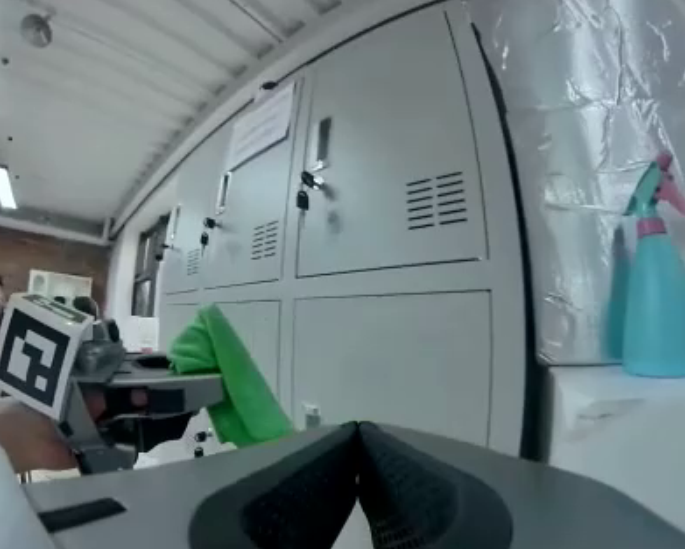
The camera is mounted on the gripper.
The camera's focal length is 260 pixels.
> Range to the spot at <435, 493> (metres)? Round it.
0.06 m
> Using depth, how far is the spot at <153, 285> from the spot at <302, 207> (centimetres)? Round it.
345 cm
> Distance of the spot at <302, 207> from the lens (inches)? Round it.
15 in
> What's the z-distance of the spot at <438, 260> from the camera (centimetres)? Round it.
27 cm
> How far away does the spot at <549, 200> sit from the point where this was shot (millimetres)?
275 mm
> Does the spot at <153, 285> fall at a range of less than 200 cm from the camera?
no
